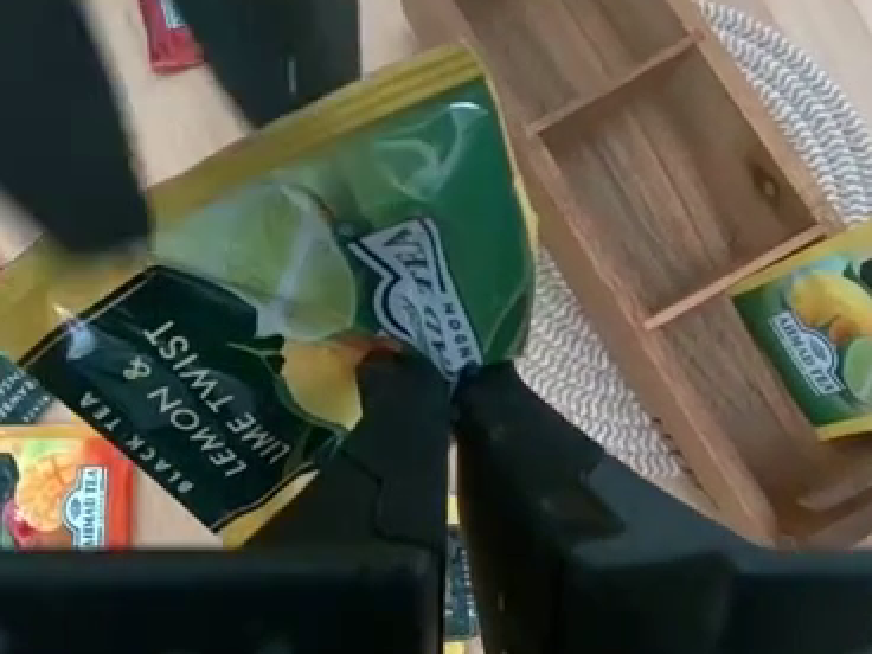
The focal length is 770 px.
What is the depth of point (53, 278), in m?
0.102
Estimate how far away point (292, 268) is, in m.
0.102
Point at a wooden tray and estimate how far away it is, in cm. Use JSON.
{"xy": [676, 197], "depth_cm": 29.9}
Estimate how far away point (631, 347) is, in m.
0.269
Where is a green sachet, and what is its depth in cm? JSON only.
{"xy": [340, 247], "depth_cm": 10.1}
